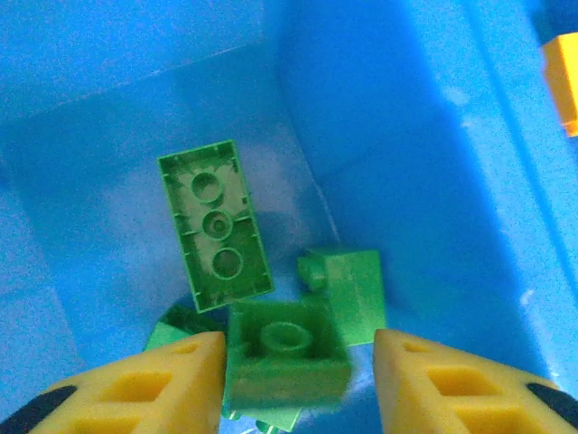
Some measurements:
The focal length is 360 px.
**If something is placed just right of the larger green lego located at (221, 246) in the picture, is it on the side of the larger green lego located at (221, 246) that faces the small green lego located at (344, 275)?**
Yes.

**An arrow drawn on the photo from the small green lego located at (344, 275) to the larger green lego located at (221, 246) points which way horizontally, left or right?**
Left.

